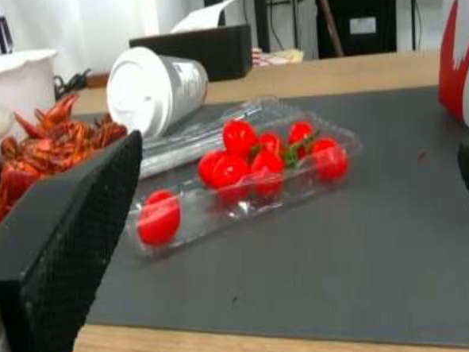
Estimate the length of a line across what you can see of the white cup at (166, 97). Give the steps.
True size ≈ 13.2 cm
Opposite edges: (108, 83), (199, 106)
Size in the image = sqrt((199 - 108)^2 + (106 - 83)^2) = 94 px
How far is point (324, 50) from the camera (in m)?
2.848
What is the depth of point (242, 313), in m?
0.221
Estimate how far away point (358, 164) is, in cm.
36.7
